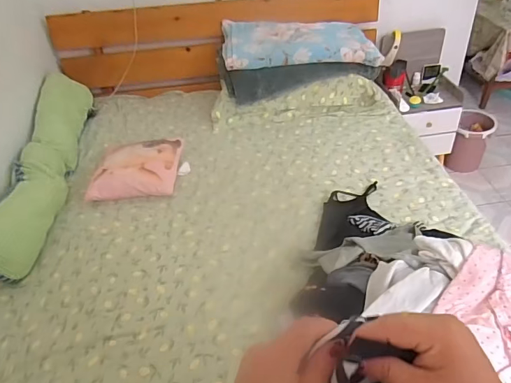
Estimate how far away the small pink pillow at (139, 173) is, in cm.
145.3
